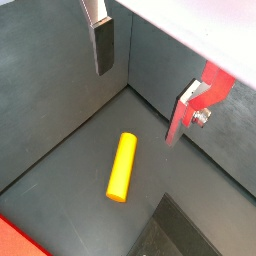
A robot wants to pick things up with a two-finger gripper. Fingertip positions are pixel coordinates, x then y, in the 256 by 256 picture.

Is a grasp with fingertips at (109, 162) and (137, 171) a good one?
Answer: Yes

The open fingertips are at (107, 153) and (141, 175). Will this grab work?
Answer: Yes

